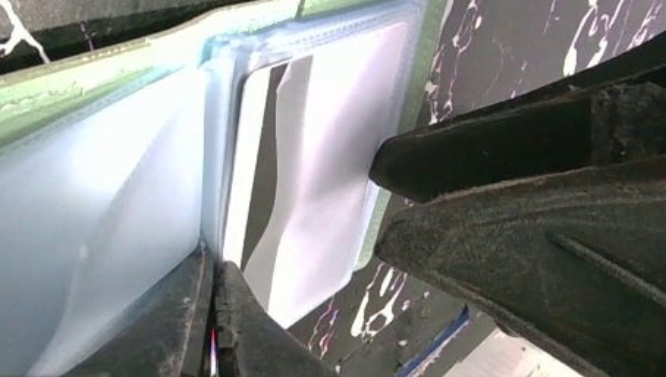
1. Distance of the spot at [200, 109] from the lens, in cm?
Approximately 12.3 centimetres.
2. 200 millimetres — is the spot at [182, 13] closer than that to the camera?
Yes.
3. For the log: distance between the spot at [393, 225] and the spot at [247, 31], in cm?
Approximately 5.3 centimetres.
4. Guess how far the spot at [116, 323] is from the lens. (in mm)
Approximately 127 millimetres.
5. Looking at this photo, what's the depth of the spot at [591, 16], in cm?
Approximately 32.6 centimetres.
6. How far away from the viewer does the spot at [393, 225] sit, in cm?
Approximately 14.5 centimetres.
